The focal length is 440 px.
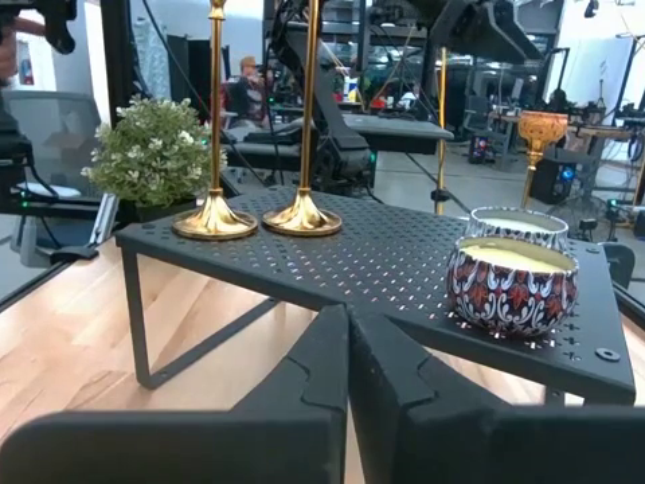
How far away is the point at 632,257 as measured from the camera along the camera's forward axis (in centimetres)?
67.2

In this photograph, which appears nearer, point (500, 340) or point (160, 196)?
point (500, 340)

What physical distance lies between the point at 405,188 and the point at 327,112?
10.495ft

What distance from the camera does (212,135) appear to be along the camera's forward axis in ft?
1.04

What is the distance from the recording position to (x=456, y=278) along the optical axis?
22.4 centimetres

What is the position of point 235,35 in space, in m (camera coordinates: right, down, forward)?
(-1.081, -2.554, 5.346)

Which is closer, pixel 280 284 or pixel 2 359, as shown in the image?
pixel 280 284

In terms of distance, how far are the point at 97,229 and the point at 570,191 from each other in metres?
4.88

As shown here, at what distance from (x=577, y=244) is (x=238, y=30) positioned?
18.808 feet

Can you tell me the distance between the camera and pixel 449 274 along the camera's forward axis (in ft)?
0.76

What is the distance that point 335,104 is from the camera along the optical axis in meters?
0.76

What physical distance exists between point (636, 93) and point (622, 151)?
1.777ft

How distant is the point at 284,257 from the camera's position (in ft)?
0.96

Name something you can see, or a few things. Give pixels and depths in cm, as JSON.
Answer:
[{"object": "gold cup-topped stem", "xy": [544, 135], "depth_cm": 62.1}]

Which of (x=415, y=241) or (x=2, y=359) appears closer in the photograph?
(x=415, y=241)

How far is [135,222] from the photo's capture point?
2.315 feet

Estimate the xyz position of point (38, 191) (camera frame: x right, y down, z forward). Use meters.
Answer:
(-0.538, -0.095, 0.795)

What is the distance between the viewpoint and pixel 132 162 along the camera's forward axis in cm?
53.9
